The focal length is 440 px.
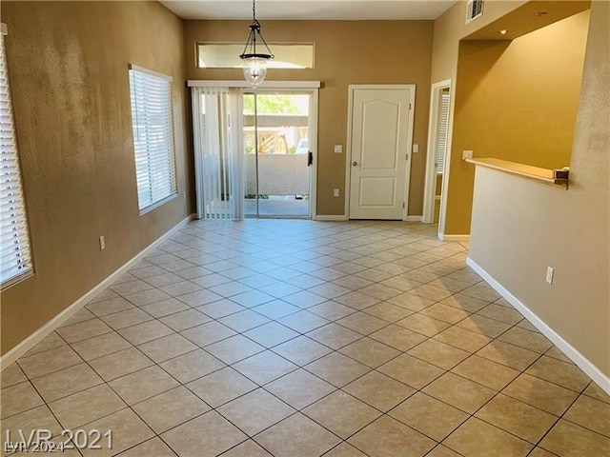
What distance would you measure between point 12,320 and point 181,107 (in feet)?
14.1

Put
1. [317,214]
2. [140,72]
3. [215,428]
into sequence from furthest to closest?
[317,214]
[140,72]
[215,428]

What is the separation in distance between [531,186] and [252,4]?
4.08 metres

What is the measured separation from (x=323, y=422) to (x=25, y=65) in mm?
2894

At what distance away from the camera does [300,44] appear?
650 cm

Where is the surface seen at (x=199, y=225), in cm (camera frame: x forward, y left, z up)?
(668, 159, 5)

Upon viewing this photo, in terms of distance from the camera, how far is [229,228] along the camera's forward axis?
6516 mm

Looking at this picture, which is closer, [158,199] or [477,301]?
[477,301]

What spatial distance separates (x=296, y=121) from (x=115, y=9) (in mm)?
3463

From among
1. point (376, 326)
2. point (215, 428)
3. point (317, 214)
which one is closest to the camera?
point (215, 428)

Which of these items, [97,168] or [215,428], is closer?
[215,428]

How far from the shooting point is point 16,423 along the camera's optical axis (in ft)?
7.29

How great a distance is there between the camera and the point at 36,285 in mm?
3053

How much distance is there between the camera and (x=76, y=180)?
359cm

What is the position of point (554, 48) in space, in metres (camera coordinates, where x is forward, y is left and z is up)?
(5.14, -2.89, 2.09)

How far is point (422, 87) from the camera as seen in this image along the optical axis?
21.5 feet

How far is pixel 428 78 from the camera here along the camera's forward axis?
6.52 m

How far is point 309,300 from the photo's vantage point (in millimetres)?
3840

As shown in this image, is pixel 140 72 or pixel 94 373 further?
pixel 140 72

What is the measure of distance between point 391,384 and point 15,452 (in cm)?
191

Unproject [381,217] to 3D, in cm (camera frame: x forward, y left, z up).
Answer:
(706, -122, 17)

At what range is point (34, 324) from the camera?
119 inches

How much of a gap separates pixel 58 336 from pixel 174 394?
4.06 feet
